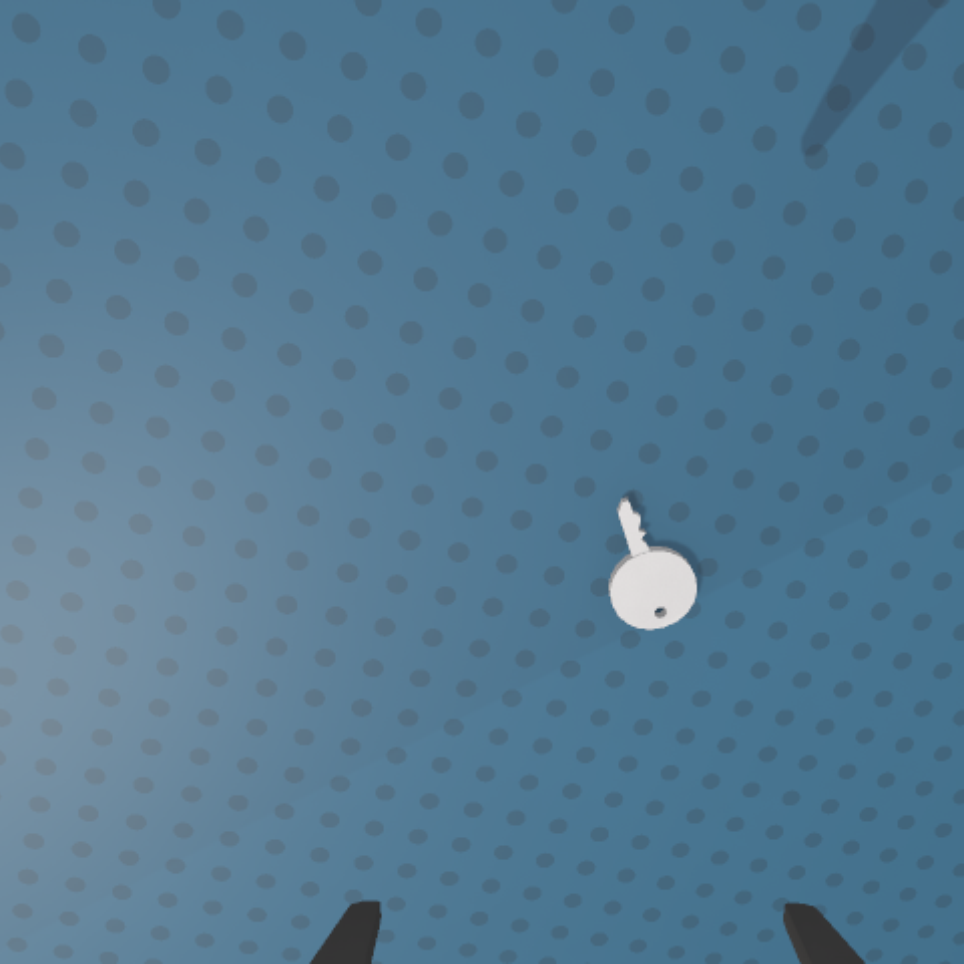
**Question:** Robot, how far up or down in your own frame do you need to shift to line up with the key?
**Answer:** 0.4 centimetres up

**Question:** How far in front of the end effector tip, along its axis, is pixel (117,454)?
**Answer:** roughly 14.6 centimetres

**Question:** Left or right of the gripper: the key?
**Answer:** right

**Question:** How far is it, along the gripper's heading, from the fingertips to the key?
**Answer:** roughly 16.0 centimetres

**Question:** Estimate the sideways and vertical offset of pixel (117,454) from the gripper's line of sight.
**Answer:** 12.6 centimetres left and 4.6 centimetres up

